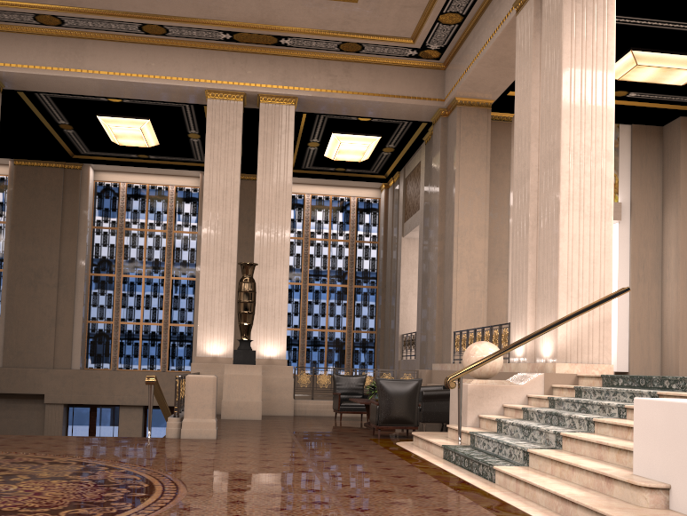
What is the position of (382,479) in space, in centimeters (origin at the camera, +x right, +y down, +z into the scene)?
(33, 192, 665)

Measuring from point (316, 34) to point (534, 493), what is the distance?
11.4 metres

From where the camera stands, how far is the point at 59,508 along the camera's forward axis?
498cm

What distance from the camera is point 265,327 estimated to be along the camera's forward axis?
15.4 meters

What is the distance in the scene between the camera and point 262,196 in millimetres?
15724

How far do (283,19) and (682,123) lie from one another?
8375 mm

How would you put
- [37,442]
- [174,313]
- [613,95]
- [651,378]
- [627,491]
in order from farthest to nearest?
[174,313], [613,95], [37,442], [651,378], [627,491]

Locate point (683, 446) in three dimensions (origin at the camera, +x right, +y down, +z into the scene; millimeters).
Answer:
(2033, 1121, 4551)

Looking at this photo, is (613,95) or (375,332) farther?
(375,332)

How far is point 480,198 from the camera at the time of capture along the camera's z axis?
1552 cm

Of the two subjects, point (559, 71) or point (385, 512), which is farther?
point (559, 71)

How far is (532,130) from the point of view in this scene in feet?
35.5

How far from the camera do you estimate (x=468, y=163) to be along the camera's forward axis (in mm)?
15582

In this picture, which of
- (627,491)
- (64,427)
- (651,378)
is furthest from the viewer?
(64,427)

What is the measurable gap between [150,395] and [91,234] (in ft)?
44.7

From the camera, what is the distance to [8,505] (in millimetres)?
5022

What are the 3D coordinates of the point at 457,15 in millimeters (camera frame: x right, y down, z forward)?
(2020, -4263, 14189)

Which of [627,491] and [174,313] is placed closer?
[627,491]

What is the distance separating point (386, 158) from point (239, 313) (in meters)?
8.34

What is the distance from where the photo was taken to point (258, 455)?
26.9 feet

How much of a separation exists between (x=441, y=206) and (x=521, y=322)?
581 cm

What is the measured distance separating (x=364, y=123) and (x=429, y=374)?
6104 millimetres

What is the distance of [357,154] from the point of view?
1986cm
